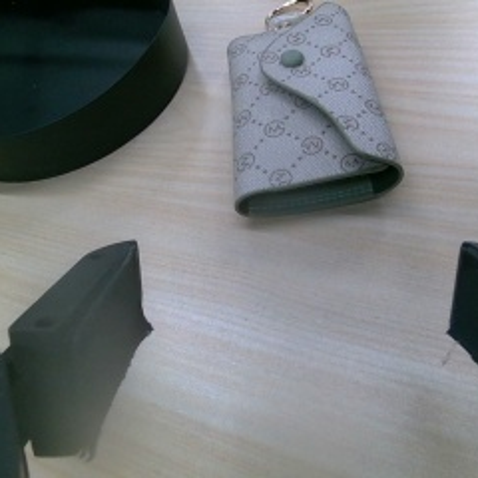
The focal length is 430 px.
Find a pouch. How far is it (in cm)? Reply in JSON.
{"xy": [315, 110], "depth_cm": 17.5}
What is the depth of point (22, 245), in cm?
19.5
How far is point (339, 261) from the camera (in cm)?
16.3
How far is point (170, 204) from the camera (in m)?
0.192
